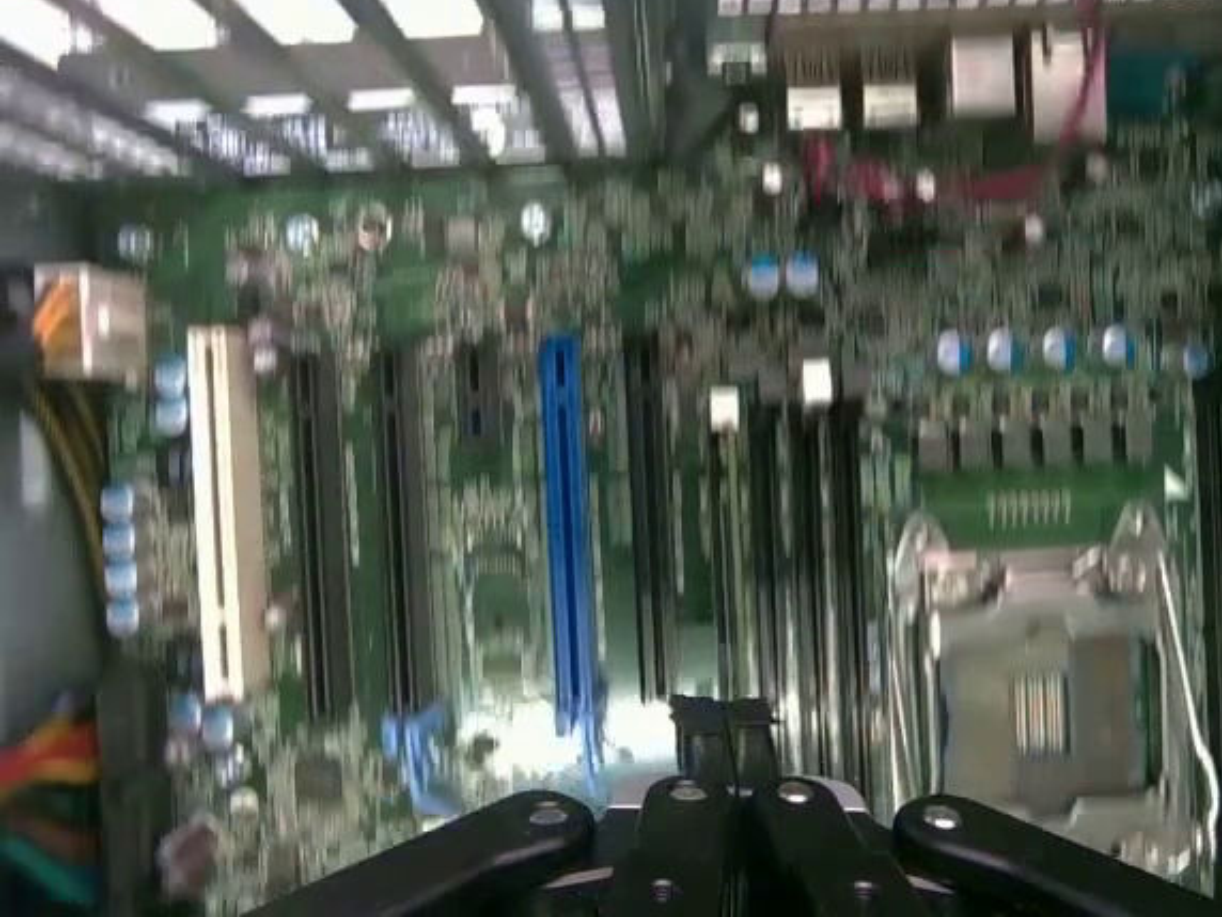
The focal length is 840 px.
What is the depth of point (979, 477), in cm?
21.1
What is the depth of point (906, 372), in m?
0.211
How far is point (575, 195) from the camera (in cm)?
21.0
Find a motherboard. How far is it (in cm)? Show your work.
Location: (500, 458)
Edges: (113, 476), (1196, 444)
Apparent size = sqrt((1196 - 113)^2 + (476 - 444)^2) = 1083 px
True size ≈ 27.2 cm
Distance = focal length * true size / apparent size = 840 * 27.2 / 1083 = 21.1 cm
